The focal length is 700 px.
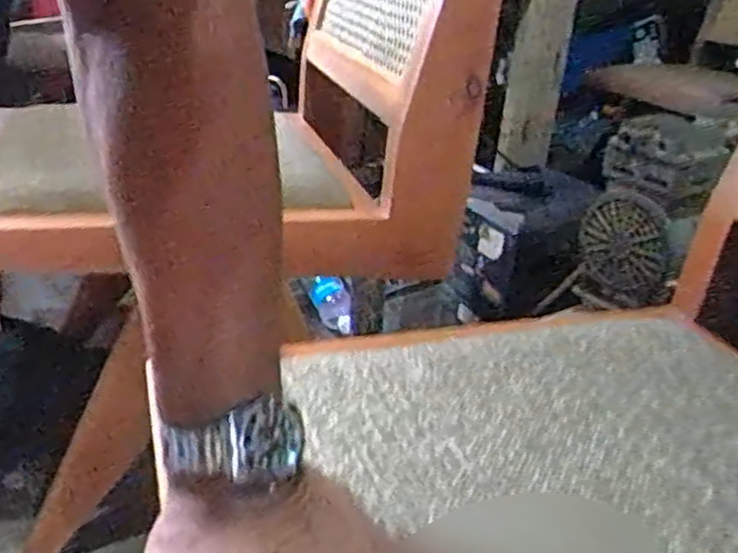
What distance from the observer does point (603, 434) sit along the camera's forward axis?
42.0cm

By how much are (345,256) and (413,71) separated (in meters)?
0.27

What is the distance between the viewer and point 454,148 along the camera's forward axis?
2.743 feet

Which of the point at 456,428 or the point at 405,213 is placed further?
the point at 405,213

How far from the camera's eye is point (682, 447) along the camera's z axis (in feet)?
1.36

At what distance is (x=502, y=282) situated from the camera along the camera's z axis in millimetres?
1196

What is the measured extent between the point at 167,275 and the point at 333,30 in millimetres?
776

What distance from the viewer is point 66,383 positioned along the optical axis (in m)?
1.16

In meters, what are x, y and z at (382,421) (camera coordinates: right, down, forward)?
(0.008, 0.087, 0.417)

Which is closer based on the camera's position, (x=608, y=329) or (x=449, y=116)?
(x=608, y=329)

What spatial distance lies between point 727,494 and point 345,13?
79.8cm

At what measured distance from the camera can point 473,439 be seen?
406mm

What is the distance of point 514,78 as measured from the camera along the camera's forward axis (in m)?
1.45

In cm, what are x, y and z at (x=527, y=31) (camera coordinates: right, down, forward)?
(32.4, -50.0, 142.4)

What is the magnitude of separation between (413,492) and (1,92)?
1465 mm

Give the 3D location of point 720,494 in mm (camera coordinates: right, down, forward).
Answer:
(191, 119, 378)

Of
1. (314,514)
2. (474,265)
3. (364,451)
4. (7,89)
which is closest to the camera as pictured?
(314,514)

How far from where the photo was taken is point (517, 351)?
48.4 cm

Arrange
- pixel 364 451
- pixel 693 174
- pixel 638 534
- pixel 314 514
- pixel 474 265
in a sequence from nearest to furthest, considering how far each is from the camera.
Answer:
pixel 314 514
pixel 638 534
pixel 364 451
pixel 693 174
pixel 474 265

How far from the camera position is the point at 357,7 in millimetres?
934

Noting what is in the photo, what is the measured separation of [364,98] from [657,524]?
25.39 inches

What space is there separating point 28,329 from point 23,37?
2.145 feet

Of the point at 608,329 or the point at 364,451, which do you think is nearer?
the point at 364,451
